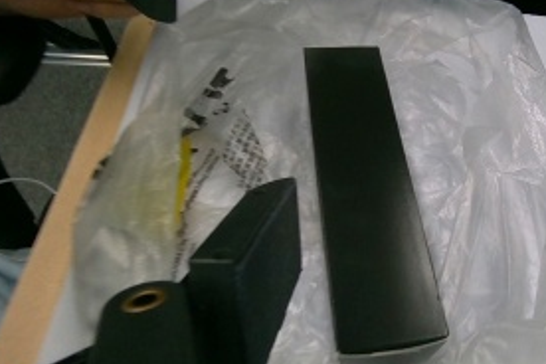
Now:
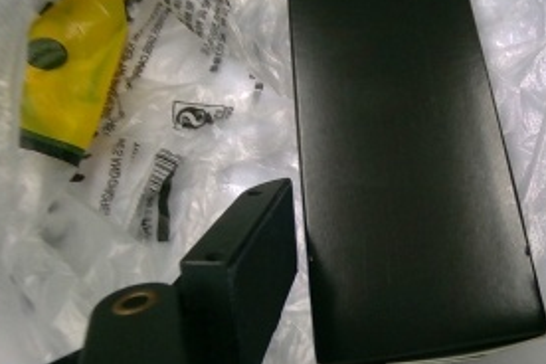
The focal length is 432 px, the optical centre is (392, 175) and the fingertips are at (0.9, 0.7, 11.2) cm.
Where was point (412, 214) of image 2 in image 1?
[382, 277]
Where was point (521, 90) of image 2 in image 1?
[438, 217]
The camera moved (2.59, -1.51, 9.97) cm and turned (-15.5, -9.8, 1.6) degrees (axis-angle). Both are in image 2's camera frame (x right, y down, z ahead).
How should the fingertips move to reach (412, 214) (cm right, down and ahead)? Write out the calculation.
Same point in image 1: (382, 277)
Lens distortion: small
Corrected for the turn = (382, 277) rotated by (15.5, 9.8, -1.6) degrees = (457, 158)
Disparity in y = 158 - 214 = -56 px
Pixels from centre = 158 - 175 = -17 px
Depth = (focal length · move down - pixels from centre · move ahead) / disparity = (432 · (-1.51) - (-17) · 9.97) / (-56) = (-652.32 - (-169.49)) / (-56) = -482.83 / (-56) = 8.6 cm
Right of the camera = (x - centre x) · depth / focal length = (412 - 392) · 8.6 / 432 = 0.4 cm
Down from the camera = (y - centre y) · depth / focal length = (214 - 175) · 8.6 / 432 = 0.8 cm
From the fingertips = (right, down, depth) - fingertips = (0.4, 0.8, 8.6) - (0.9, 0.7, 11.2) = (-0.5, 0.1, -2.6) cm
Would the fingertips close on that exact spot? maybe
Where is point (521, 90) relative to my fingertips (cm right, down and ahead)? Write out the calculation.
Same point in image 1: (438, 217)
Lens distortion: small
Corrected for the turn = (438, 217) rotated by (15.5, 9.8, -1.6) degrees = (516, 96)
Disparity in y = 96 - 90 = 6 px, too small to triangulate
Estimated depth ≈ 16.3 cm
Right of the camera = (x - centre x) · depth / focal length = (521 - 392) · 16.3 / 432 = 4.9 cm
Down from the camera = (y - centre y) · depth / focal length = (90 - 175) · 16.3 / 432 = -3.2 cm
From the fingertips = (right, down, depth) - fingertips = (4.9, -3.2, 16.3) - (0.9, 0.7, 11.2) = (4.0, -3.9, 5.1) cm
Would the fingertips close on that exact spot? no
